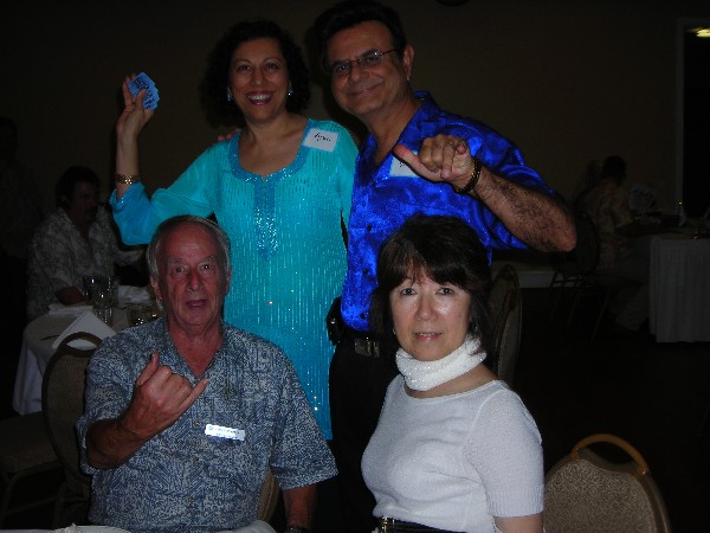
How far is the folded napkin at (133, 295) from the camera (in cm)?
368.6
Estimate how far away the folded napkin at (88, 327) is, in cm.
291.2
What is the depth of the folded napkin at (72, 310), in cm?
352.0
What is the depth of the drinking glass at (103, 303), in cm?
330.3
